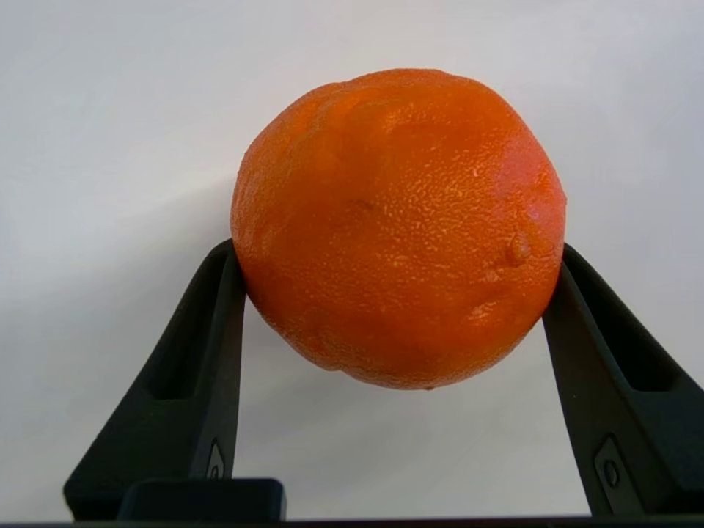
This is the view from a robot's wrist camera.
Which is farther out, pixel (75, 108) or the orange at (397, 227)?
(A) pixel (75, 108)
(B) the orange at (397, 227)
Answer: A
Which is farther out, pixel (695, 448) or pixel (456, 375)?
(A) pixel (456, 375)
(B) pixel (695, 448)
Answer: A
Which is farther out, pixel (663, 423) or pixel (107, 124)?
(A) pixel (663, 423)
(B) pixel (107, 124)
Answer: B
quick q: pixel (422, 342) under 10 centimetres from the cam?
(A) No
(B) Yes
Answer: B
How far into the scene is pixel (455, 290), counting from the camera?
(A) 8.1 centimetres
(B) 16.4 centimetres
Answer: A
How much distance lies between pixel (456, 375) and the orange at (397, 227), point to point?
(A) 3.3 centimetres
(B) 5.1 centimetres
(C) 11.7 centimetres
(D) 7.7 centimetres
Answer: A
